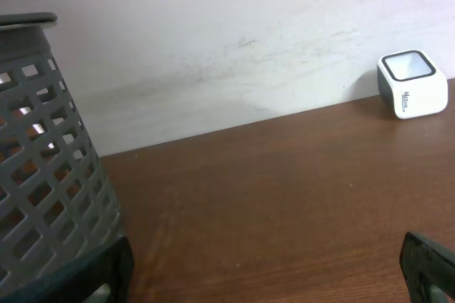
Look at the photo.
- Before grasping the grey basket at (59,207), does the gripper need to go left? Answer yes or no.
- Yes
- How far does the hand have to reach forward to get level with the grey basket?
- I'd say 13.8 cm.
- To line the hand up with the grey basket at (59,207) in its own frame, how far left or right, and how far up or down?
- Move 20.1 cm left and 8.9 cm down.
